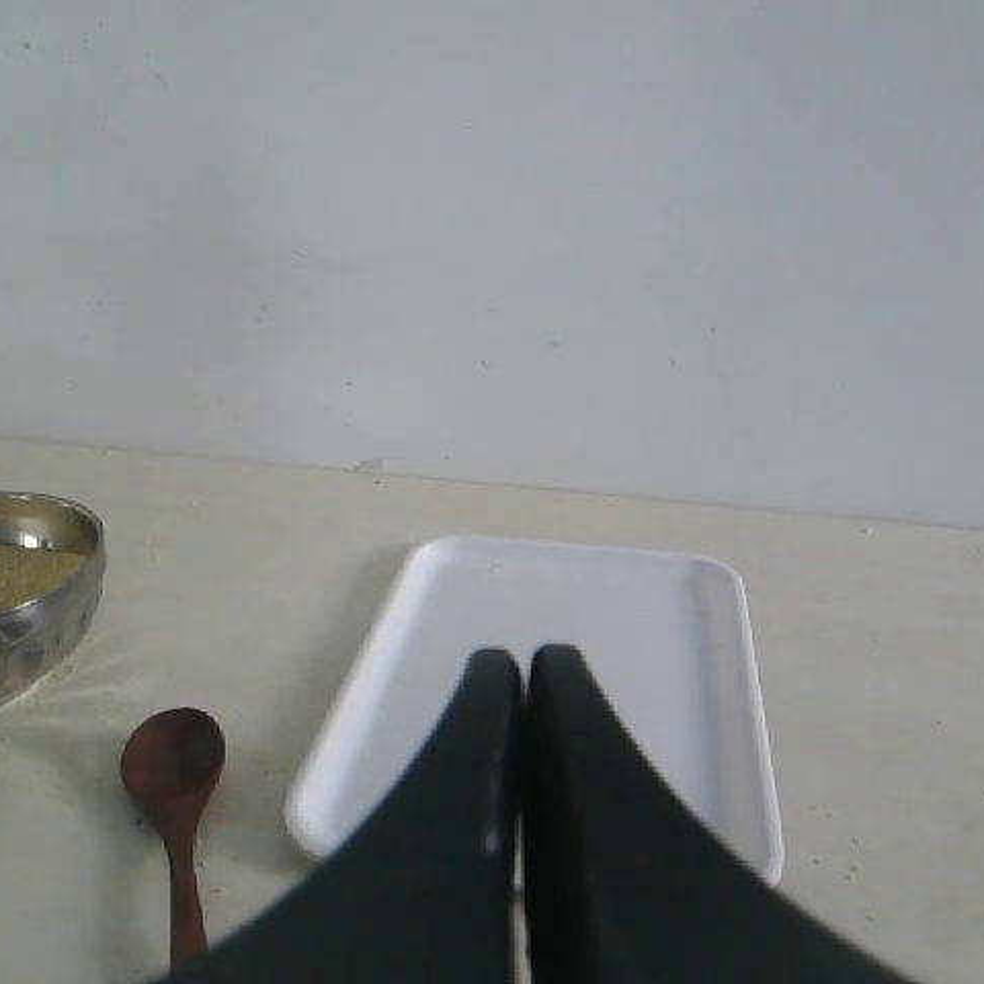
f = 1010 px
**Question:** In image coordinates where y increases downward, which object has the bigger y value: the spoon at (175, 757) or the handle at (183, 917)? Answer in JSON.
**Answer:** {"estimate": "the handle"}

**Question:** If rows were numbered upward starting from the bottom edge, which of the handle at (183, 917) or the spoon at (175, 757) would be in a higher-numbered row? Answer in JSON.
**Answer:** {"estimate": "the spoon"}

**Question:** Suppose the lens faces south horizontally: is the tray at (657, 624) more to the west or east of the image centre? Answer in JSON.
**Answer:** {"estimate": "west"}

